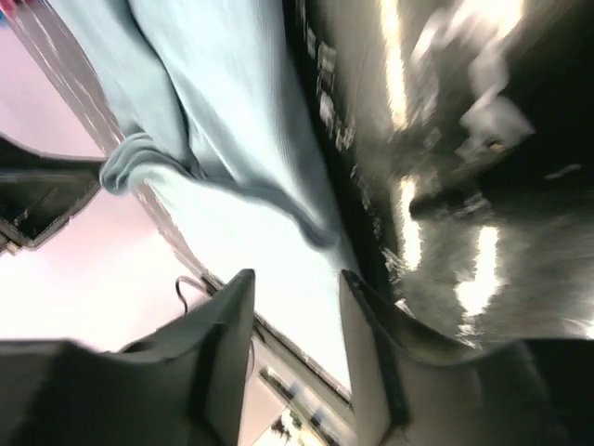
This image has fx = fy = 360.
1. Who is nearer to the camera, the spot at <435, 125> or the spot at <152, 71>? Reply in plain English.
That would be the spot at <435, 125>.
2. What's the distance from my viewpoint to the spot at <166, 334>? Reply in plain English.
That's 0.082 meters.
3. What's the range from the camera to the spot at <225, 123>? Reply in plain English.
Somewhere near 0.161 meters.
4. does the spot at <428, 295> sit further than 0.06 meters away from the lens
yes
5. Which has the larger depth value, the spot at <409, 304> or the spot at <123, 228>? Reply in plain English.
The farther one is the spot at <123, 228>.
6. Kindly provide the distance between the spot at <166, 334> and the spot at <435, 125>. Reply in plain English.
It comes to 0.087 meters.
